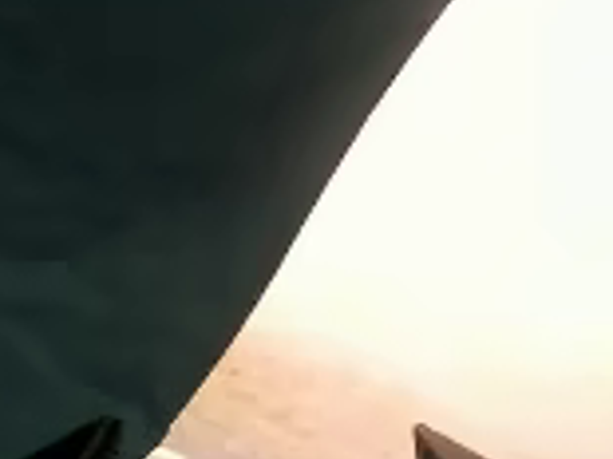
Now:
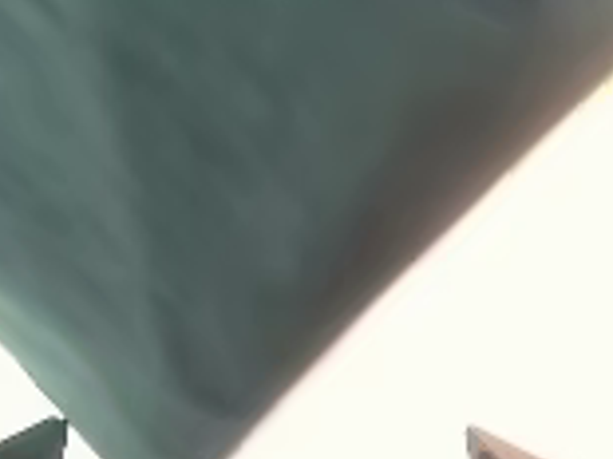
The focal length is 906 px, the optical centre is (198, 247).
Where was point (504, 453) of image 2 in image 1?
on the gripper
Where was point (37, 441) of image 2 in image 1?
on the gripper
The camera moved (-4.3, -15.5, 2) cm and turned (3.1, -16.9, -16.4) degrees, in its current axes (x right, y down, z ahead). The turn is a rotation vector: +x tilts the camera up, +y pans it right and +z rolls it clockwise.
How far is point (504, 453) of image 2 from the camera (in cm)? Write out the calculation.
Match in image 1: it moves with the camera, so can't triangulate
Depth by eye ≈ 14.7 cm
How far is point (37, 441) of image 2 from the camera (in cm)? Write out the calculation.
Match in image 1: it moves with the camera, so can't triangulate
Depth by eye ≈ 15.1 cm
